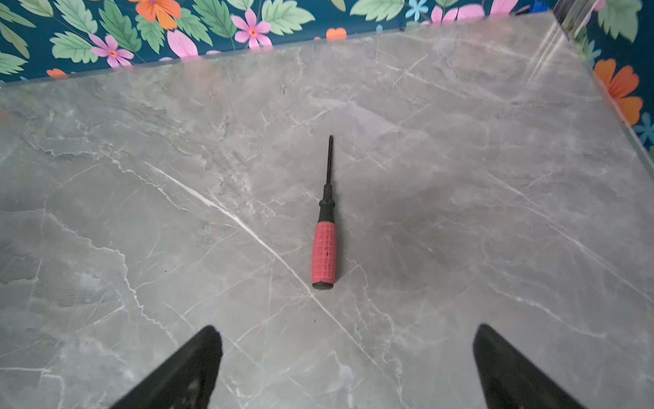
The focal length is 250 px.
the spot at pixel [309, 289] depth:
9 inches.
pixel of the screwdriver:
[324, 229]
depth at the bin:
Not found.
